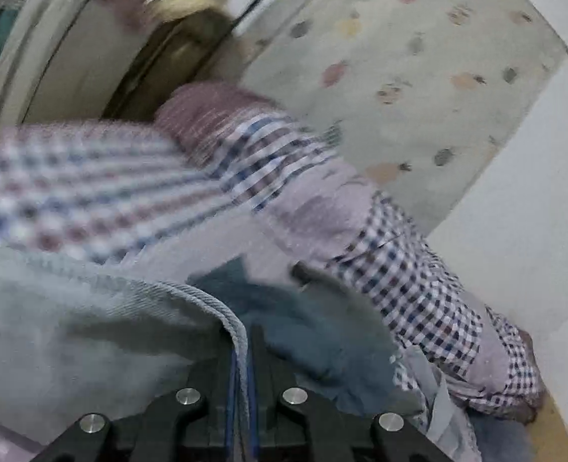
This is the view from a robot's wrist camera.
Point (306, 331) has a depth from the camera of 15.2 in.
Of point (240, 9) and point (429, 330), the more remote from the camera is point (240, 9).
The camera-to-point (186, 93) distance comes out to 32.9 in.
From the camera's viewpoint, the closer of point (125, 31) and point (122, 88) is point (125, 31).
